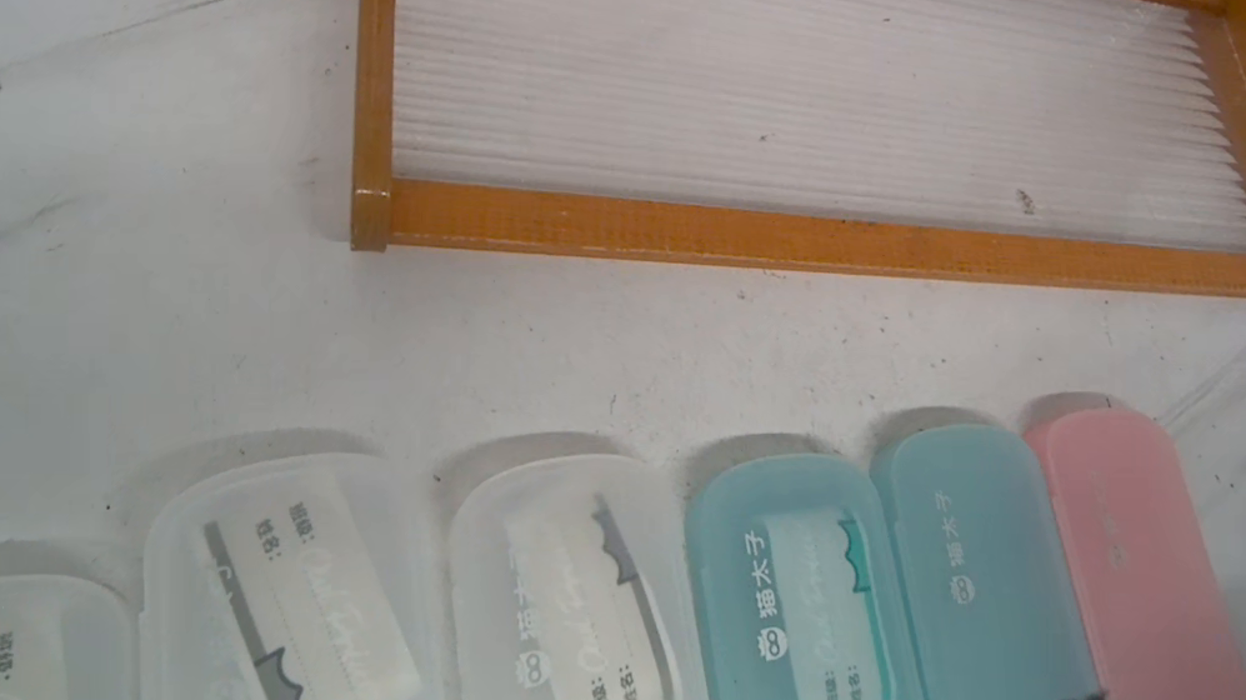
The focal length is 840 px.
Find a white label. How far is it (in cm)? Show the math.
Location: (584, 615)
Opposite edges: (518, 638), (650, 601)
Span in pixels = sqrt((650 - 518)^2 + (638 - 601)^2) = 137 px
Real span: about 4.4 cm
Distance from the camera = focal length * real span / span in pixels = 840 * 4.4 / 137 = 27.0 cm
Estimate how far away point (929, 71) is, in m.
0.41
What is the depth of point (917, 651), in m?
0.30
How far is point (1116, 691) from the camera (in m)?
0.32
